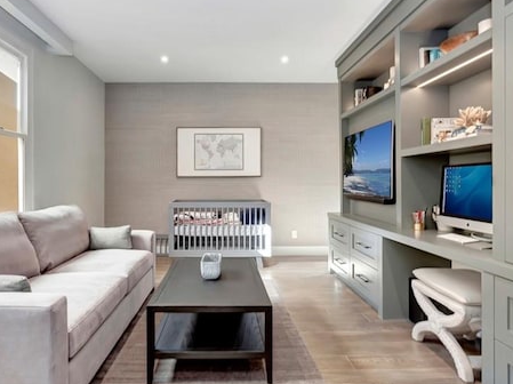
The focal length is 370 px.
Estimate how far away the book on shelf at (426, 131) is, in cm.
299.4
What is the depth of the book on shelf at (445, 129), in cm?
278.9
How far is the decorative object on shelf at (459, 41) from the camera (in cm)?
250.7
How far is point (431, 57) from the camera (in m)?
2.856
